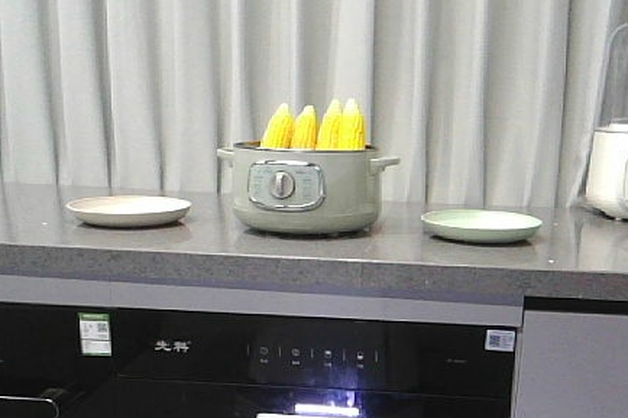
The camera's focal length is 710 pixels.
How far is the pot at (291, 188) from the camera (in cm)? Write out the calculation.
True size: about 23.4 cm
Opposite edges: (232, 186), (379, 192)
Apparent size = sqrt((379 - 232)^2 + (192 - 186)^2) = 147 px
Distance from the camera = focal length * true size / apparent size = 710 * 23.4 / 147 = 113.0 cm
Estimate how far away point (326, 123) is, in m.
1.242
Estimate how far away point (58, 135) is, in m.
1.650
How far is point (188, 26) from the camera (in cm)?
152.7
